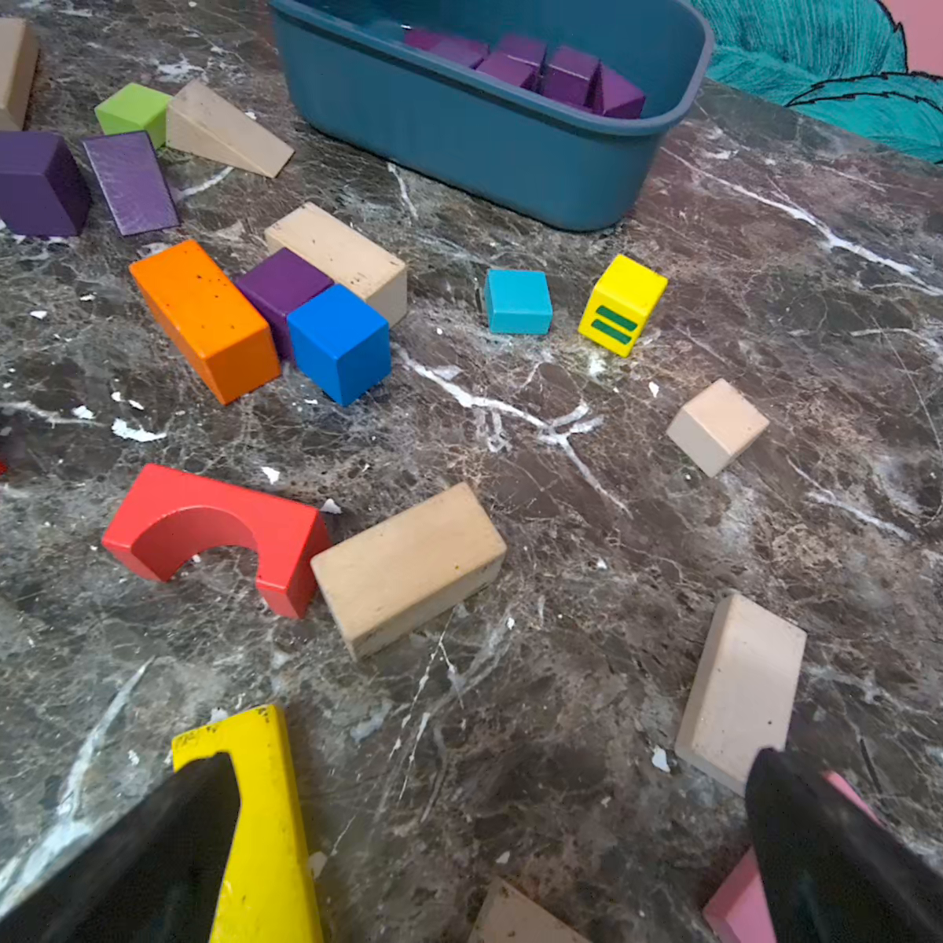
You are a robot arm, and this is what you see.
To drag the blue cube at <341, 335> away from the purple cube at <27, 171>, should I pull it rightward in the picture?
yes

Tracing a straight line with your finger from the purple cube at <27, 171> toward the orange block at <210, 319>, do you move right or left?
right

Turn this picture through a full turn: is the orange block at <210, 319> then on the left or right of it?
left

